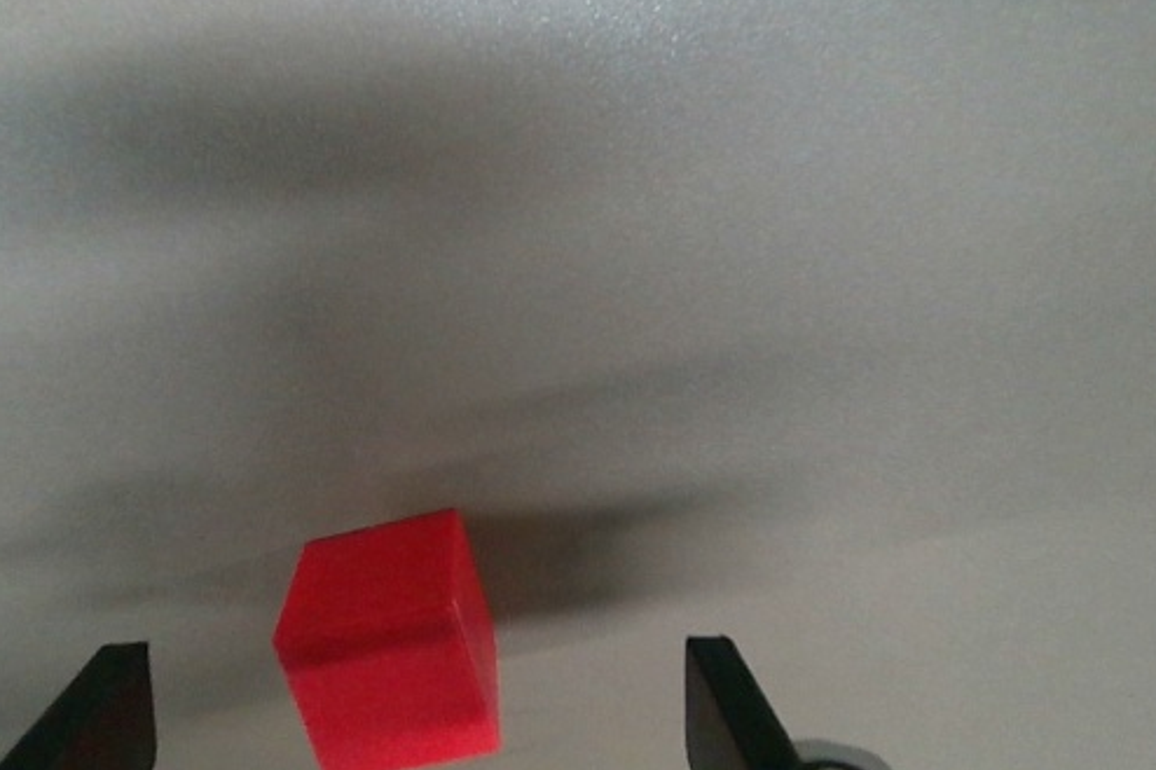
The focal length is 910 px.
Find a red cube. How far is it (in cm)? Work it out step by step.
Location: (384, 640)
Edge pixels: (358, 530), (414, 767)
Apparent size = sqrt((414 - 358)**2 + (767 - 530)**2) = 244 px
Real size ~ 4.7 cm
Distance = focal length * real size / apparent size = 910 * 4.7 / 244 = 17.5 cm
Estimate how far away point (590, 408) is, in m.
0.187
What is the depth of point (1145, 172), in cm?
17.5
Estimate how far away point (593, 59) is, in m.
0.168
